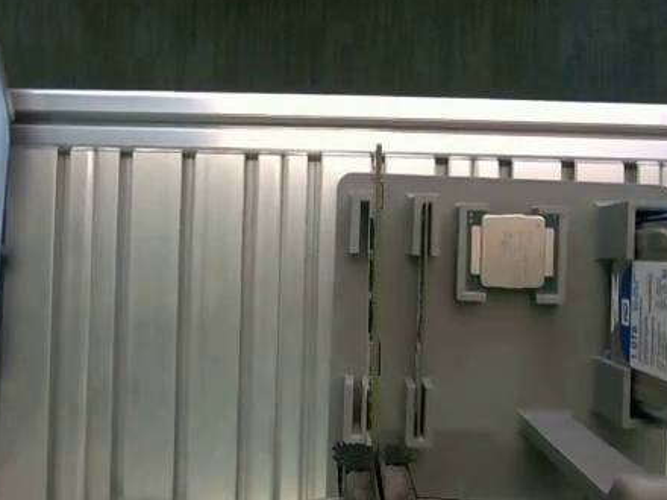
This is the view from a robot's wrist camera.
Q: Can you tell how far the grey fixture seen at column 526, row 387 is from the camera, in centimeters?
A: 36.3 cm
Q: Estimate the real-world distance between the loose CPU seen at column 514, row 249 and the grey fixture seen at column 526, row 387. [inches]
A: 3.4 in
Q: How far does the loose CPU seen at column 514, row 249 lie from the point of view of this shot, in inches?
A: 13.8 in
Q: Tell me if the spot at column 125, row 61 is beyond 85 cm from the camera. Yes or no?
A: Yes
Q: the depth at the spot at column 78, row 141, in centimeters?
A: 37.6 cm
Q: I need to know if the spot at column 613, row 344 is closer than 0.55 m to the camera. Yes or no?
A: Yes
